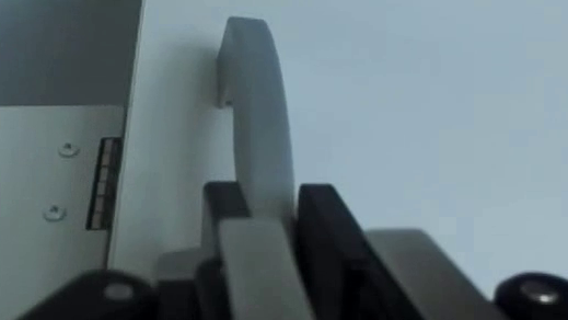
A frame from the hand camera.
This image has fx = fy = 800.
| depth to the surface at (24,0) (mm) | 356 |
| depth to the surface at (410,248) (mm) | 144 |
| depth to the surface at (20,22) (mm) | 362 |
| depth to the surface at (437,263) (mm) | 140 |
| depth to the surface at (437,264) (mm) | 138 |
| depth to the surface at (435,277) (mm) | 134 |
